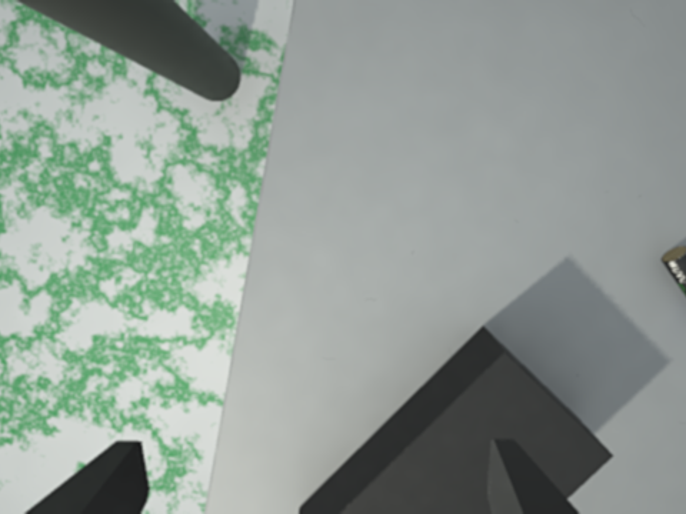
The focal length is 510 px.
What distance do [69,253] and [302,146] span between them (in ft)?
2.667

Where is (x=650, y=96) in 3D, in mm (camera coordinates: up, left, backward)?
(108, -206, -329)

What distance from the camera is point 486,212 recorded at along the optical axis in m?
0.343

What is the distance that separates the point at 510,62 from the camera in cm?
32.8

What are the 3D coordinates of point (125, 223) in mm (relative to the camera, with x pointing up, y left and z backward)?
(62, 401, -982)

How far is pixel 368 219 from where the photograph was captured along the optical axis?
346 millimetres

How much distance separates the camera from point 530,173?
0.339 m

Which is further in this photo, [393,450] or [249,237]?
[249,237]

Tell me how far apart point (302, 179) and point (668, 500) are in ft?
1.197

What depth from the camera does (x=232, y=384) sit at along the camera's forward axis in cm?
36.6

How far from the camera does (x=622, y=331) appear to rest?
1.162ft

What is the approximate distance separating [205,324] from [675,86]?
2.862ft

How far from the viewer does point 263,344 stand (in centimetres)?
36.1

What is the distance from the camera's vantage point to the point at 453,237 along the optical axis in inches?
13.64

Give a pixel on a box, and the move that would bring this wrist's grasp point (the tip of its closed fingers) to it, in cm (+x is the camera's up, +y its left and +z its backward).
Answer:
(456, 437), offset (-7.2, -7.4, -21.4)

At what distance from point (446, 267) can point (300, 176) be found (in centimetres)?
11.7

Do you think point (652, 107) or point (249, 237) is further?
point (249, 237)
